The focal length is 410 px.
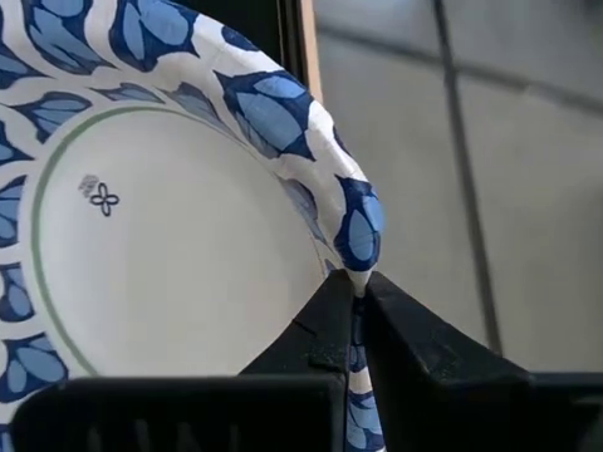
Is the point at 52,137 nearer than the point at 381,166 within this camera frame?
Yes

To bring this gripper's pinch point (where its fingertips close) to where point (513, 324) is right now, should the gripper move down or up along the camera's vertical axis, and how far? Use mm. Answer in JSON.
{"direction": "down", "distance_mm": 383}

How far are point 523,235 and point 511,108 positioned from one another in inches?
26.72

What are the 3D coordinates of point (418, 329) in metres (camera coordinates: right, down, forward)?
(0.021, 0.018, 0.071)

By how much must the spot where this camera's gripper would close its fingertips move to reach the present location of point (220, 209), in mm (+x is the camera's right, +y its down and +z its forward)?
(-45, -24, 37)

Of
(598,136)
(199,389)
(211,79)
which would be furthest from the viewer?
(598,136)

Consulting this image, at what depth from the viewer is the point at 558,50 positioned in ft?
7.541

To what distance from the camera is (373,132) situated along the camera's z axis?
161.1 centimetres

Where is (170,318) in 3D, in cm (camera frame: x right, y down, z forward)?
(-5.1, 3.6, 16.2)

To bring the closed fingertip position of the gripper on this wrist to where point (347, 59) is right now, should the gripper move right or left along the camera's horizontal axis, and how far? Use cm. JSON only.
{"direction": "right", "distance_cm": 17.3}

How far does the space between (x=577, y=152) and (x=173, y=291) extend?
2.507 metres

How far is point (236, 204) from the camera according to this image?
0.143m

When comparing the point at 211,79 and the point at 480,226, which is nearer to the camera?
the point at 211,79

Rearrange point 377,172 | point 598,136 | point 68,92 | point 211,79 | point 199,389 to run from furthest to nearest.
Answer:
1. point 598,136
2. point 377,172
3. point 68,92
4. point 211,79
5. point 199,389

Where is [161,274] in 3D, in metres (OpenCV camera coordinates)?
(-0.053, 0.019, 0.160)

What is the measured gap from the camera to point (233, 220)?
0.146 meters

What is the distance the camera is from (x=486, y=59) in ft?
6.641

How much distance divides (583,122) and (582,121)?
1.1cm

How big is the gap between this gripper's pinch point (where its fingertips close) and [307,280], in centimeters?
3.6

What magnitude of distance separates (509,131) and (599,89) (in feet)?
3.172

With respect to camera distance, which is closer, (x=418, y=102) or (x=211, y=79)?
(x=211, y=79)

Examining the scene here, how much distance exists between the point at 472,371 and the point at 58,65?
0.127m

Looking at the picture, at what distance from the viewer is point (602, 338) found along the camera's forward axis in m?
1.773

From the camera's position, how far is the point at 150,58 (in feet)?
0.338

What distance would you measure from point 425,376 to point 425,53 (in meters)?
2.064

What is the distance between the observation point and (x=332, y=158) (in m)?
0.099

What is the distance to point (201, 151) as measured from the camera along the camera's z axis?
0.456 feet
